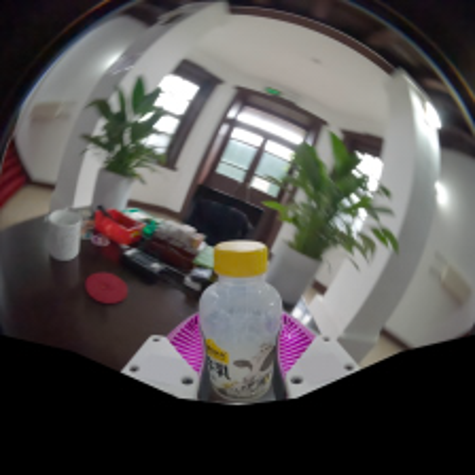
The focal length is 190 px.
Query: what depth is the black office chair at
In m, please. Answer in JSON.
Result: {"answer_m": 0.981}
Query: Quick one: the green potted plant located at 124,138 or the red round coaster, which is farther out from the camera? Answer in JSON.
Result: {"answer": "green potted plant"}
